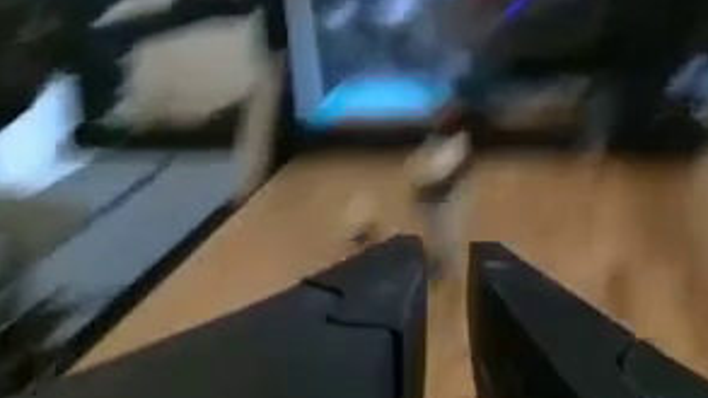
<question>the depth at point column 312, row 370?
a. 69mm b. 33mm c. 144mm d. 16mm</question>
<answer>a</answer>
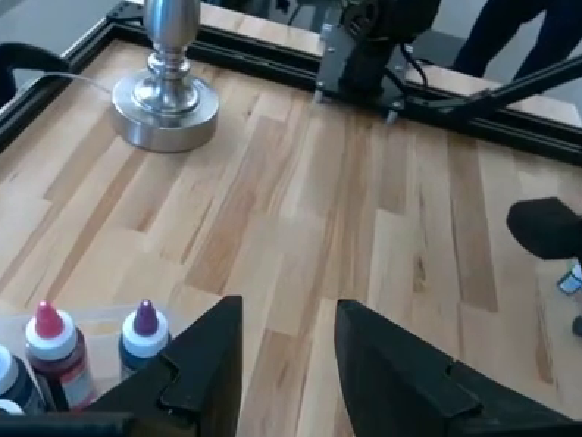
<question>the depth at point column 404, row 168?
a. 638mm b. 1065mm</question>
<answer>a</answer>
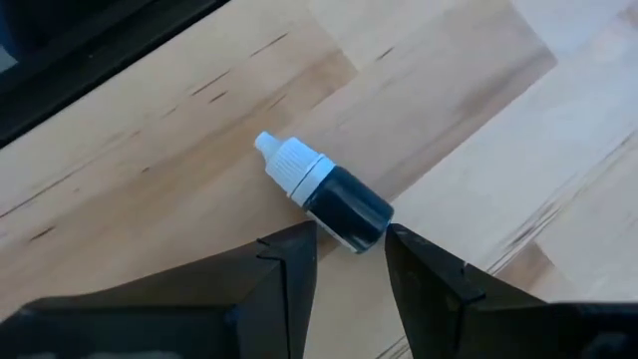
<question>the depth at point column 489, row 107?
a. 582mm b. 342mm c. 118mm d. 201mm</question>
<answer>c</answer>
